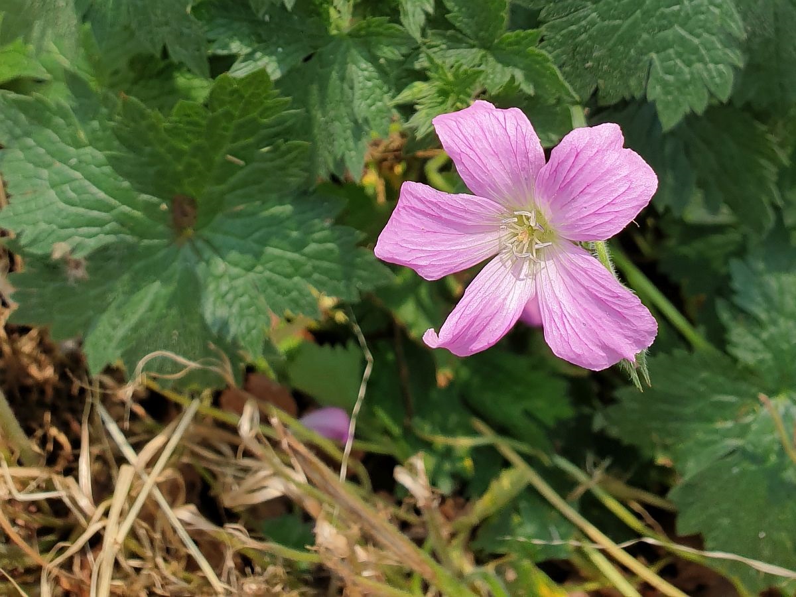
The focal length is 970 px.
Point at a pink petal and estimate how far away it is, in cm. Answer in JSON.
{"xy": [590, 310], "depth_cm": 12.5}
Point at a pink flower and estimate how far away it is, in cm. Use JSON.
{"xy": [528, 235], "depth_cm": 13.3}
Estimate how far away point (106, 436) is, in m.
0.171
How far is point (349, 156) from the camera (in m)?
0.148
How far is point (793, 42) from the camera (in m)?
0.155
